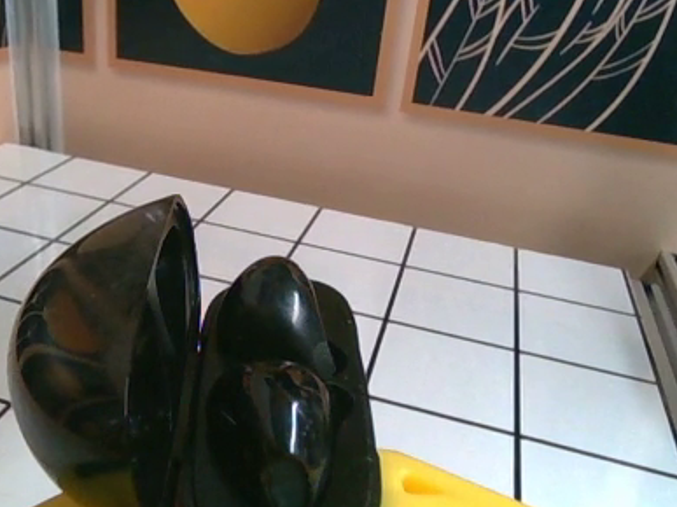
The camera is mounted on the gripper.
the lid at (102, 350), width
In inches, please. 0.8 inches.
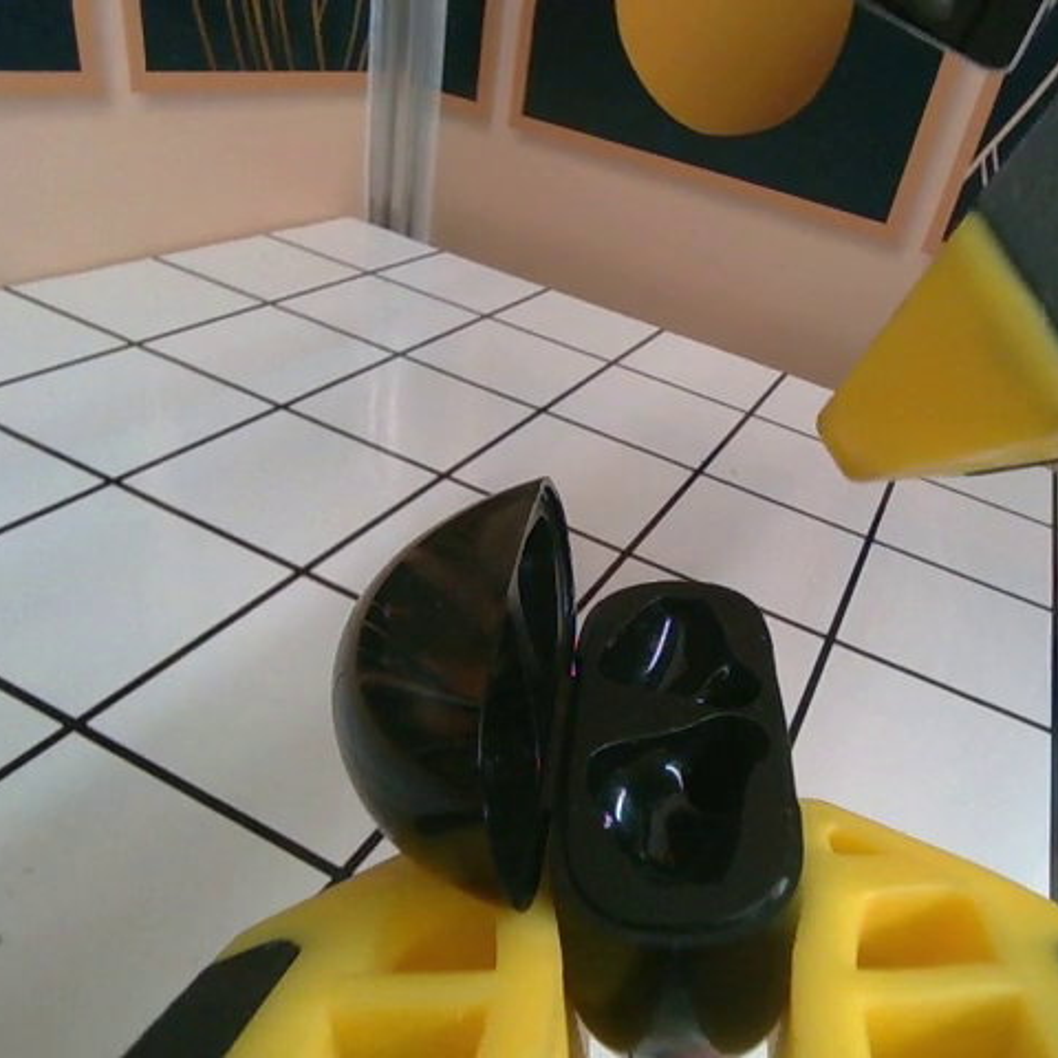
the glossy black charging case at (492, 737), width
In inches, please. 1.7 inches.
